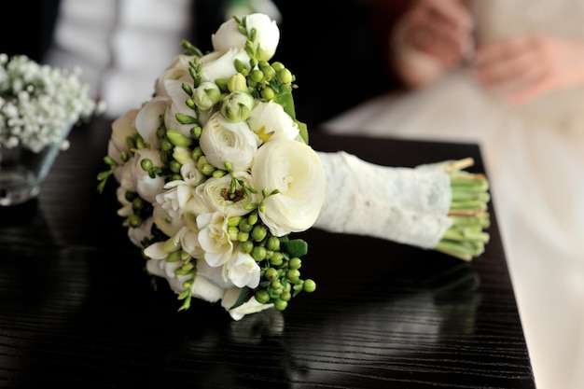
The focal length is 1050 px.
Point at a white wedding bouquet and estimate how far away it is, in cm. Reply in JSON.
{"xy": [260, 179], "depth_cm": 63.3}
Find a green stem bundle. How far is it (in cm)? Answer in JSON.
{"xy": [466, 212], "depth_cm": 79.6}
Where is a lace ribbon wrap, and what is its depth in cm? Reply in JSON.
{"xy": [384, 201], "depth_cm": 76.4}
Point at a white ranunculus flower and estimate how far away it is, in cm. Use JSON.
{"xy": [290, 185], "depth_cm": 64.3}
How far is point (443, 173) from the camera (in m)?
0.80
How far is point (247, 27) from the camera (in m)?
0.66
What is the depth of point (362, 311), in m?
0.72
